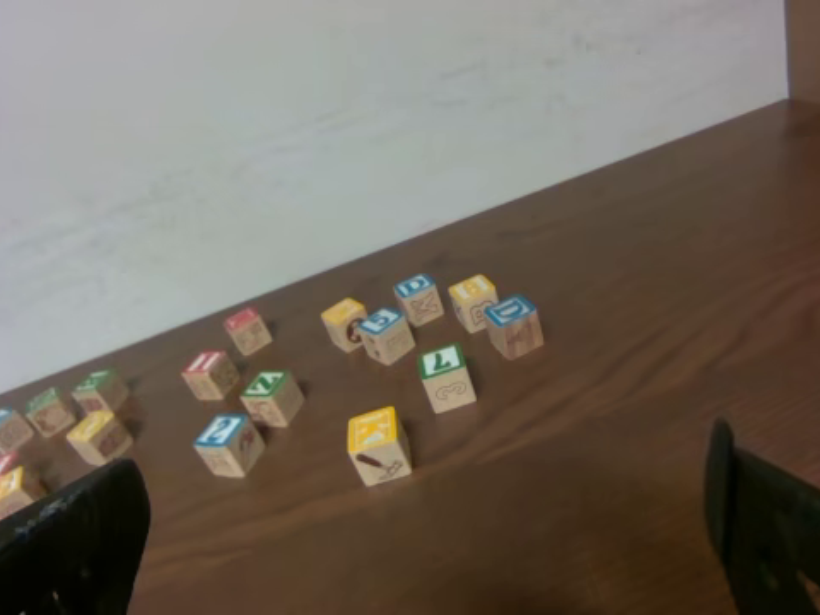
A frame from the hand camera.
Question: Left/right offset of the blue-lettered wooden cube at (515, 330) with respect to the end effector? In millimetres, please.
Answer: Right 67 mm

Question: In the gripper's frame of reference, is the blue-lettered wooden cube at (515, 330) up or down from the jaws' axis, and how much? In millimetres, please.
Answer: Down 105 mm

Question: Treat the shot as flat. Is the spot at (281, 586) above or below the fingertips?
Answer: Below

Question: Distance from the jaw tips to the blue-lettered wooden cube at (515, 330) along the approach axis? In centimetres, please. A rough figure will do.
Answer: 27 cm

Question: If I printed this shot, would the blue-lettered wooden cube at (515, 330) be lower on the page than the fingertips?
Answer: No

